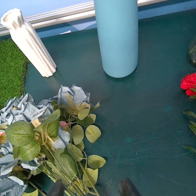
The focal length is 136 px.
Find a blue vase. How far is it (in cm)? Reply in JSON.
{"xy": [117, 39], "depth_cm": 28.1}
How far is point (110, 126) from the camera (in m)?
0.34
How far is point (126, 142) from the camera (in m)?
0.32
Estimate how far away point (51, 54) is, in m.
0.51
